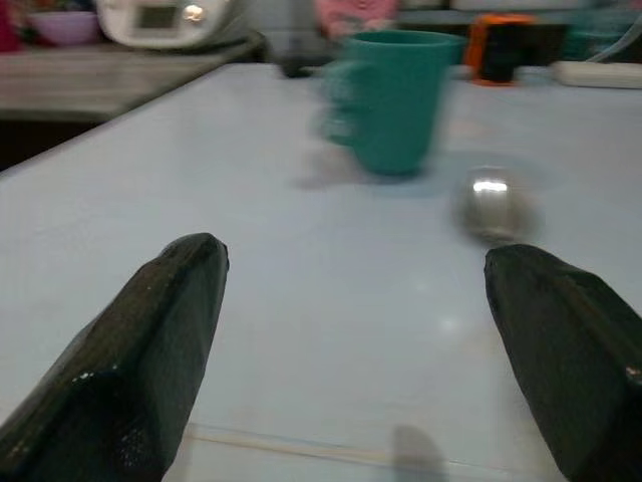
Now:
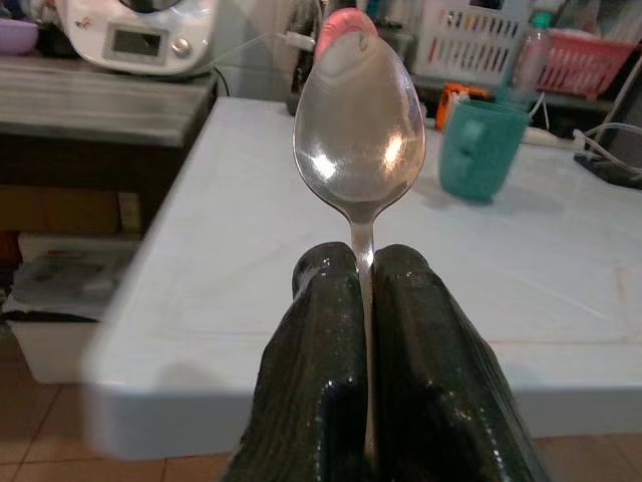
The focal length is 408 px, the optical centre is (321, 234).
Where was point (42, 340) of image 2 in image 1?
hidden
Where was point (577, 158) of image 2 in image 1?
out of view
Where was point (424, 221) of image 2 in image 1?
[299, 205]
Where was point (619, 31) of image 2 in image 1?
out of view
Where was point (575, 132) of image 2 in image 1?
out of view
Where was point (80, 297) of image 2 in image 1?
hidden
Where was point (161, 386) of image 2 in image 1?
out of view
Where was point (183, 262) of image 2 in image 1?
out of view
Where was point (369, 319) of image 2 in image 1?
on the gripper
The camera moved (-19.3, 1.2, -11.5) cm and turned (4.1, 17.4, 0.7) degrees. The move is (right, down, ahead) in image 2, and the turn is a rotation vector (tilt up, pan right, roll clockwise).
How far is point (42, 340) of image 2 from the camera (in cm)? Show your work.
Same point in image 1: hidden, so can't triangulate
Depth by eye ≈ 92.3 cm
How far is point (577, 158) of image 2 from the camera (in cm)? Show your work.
Same point in image 1: out of view, so can't triangulate
Depth by eye ≈ 72.3 cm
